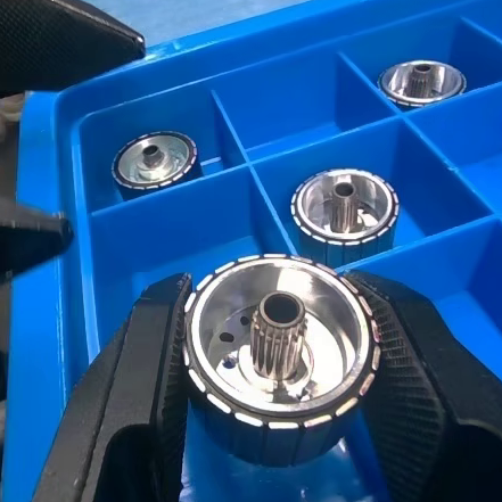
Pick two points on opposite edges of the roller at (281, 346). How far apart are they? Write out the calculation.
Physical size ~ 4.5 cm
Opposite edges: (281, 255), (281, 466)
Size in the image = 466 - 255 = 211 px
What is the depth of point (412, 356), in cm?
7.0
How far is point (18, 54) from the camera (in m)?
0.118
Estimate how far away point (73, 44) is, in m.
0.116
